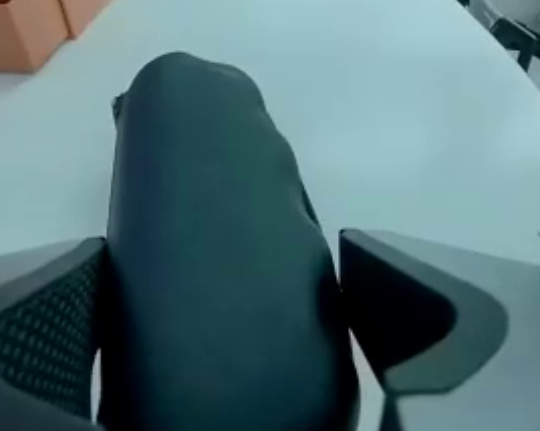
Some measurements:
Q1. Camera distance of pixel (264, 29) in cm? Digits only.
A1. 23.7

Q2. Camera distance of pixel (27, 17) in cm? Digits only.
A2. 14.4

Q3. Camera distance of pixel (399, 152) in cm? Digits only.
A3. 18.2

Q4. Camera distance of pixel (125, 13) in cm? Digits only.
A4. 23.2

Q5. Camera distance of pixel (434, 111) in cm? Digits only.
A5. 20.3

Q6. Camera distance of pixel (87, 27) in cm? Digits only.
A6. 21.5

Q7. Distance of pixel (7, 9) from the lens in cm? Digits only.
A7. 12.4

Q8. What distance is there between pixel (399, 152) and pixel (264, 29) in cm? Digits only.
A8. 16.2

